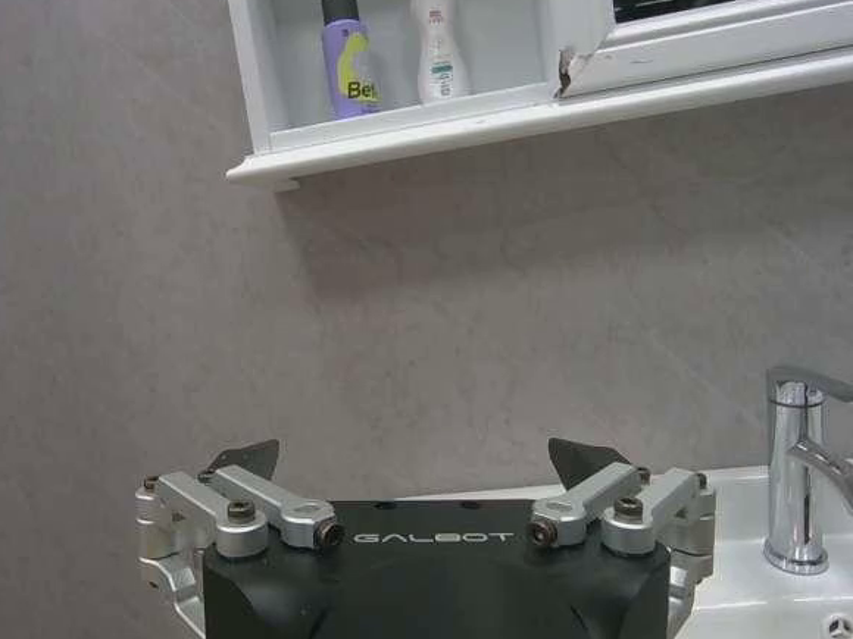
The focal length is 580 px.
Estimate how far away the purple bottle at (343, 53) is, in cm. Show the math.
Real size ≈ 4.0 cm
Opposite edges: (326, 57), (368, 49)
Apparent size = √((368 - 326)² + (57 - 49)²) = 43 px
Distance = focal length × real size / apparent size = 580 × 4.0 / 43 = 54.0 cm
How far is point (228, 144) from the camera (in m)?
0.639
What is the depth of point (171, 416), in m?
0.693
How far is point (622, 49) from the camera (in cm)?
46.4
